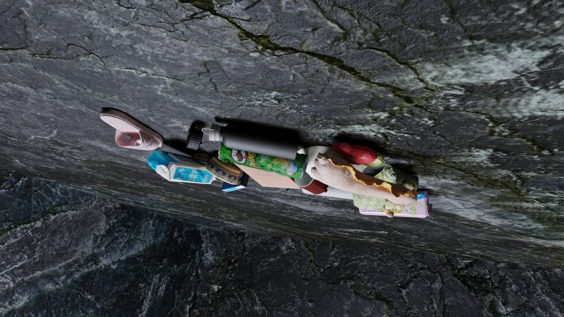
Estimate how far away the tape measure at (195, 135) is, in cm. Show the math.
Edges: (198, 120), (192, 149)
Physical size ≈ 7.4 cm
Size in pixels = √((198 − 192)² + (149 − 120)²) = 30 px
Focal length ≈ 400 px
Depth = focal length × physical size ÷ size in pixels = 400 × 7.4 ÷ 30 = 98.7 cm
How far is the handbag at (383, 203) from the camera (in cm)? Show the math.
Edges: (353, 203), (417, 178)
Physical size ≈ 18.9 cm
Size in pixels = √((417 − 353)² + (203 − 178)²) = 69 px
Depth = focal length × physical size ÷ size in pixels = 400 × 18.9 ÷ 69 = 109.6 cm
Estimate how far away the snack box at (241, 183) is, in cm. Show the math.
Edges: (221, 190), (249, 176)
Physical size ≈ 10.3 cm
Size in pixels = √((249 − 221)² + (190 − 176)²) = 31 px
Depth = focal length × physical size ÷ size in pixels = 400 × 10.3 ÷ 31 = 132.9 cm
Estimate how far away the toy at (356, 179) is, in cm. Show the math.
Edges: (315, 159), (414, 201)
Physical size ≈ 25.4 cm
Size in pixels = √((414 − 315)² + (201 − 159)²) = 108 px
Depth = focal length × physical size ÷ size in pixels = 400 × 25.4 ÷ 108 = 94.1 cm
